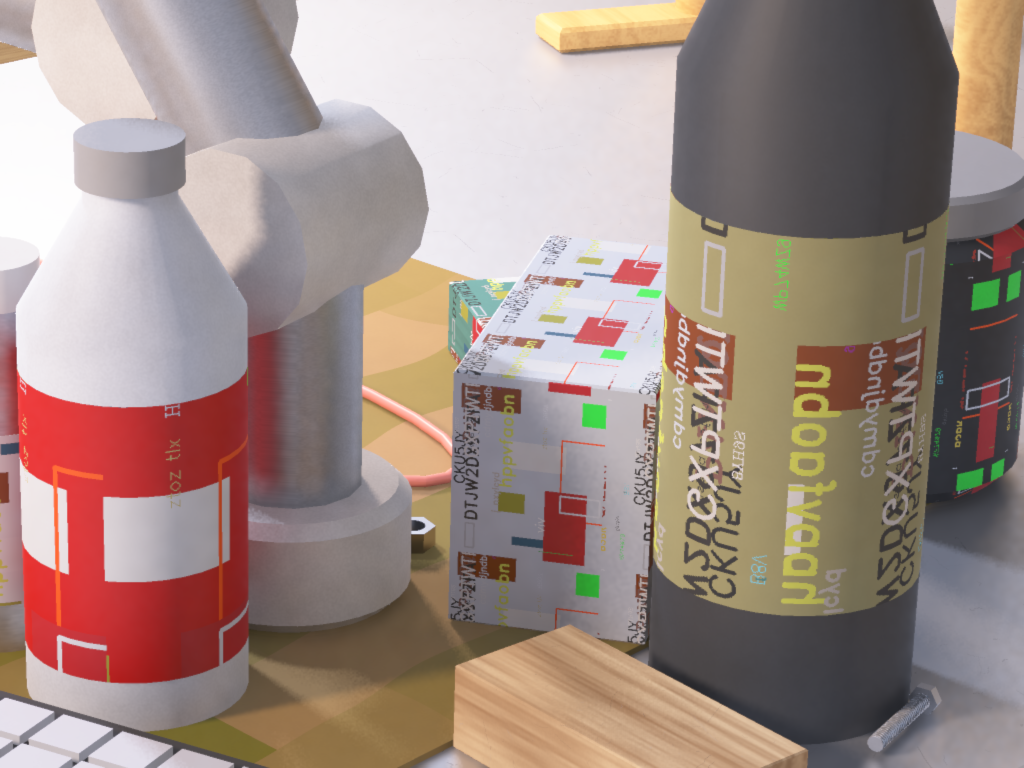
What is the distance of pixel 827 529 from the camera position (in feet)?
2.994

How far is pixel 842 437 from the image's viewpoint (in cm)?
90.3

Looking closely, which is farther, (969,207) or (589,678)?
(969,207)

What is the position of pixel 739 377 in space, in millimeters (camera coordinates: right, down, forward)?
(61, -2, 901)

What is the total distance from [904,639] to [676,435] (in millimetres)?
90

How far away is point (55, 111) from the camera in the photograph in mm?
1460

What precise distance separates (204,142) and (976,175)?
0.860 ft

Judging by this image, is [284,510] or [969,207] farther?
[969,207]

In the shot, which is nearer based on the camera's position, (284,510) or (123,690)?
(123,690)

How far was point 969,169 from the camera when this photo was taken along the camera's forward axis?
3.529ft

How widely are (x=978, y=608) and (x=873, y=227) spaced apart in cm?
18.4

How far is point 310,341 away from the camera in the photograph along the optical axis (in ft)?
3.176

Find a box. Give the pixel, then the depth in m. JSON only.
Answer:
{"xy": [561, 446], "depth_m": 0.970}

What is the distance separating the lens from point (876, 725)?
3.102ft

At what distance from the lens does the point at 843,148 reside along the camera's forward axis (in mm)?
871

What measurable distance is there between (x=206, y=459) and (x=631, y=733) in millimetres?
137

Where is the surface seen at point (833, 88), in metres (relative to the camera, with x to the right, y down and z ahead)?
(0.083, -0.076, 0.867)

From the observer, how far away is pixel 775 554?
0.915 m
